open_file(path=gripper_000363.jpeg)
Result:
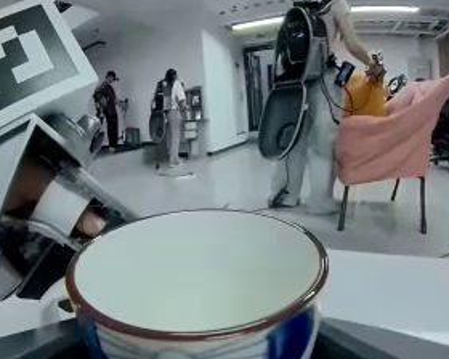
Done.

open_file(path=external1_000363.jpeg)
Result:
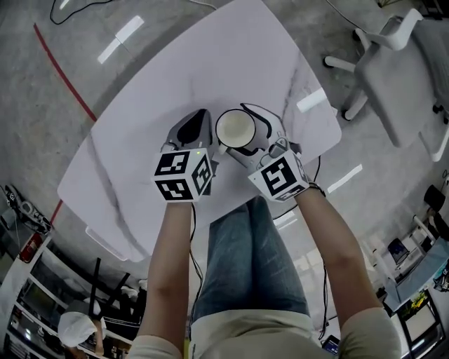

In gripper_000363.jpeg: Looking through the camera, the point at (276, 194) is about 1.71 m away.
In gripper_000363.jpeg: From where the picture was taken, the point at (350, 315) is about 0.20 m away.
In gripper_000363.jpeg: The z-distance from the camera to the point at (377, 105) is 1.46 m.
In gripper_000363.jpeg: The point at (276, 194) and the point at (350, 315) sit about 1.53 m from each other.
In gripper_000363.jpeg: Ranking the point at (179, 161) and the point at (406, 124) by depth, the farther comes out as the point at (179, 161).
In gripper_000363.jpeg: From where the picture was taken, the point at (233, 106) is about 5.60 m away.
